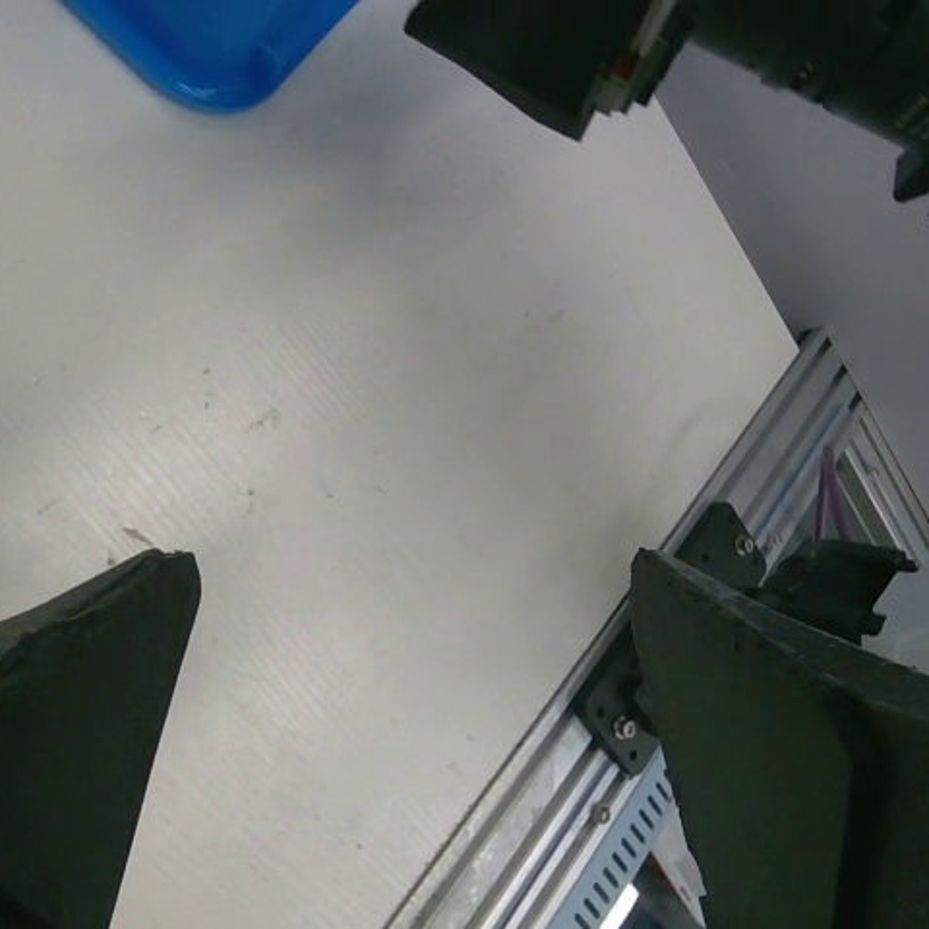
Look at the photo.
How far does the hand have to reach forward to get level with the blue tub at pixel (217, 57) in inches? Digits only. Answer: 12.7
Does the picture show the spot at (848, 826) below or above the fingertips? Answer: below
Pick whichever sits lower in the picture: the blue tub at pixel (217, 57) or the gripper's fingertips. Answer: the gripper's fingertips
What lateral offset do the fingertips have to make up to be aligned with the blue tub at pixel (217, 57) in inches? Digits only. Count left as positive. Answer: +3.9
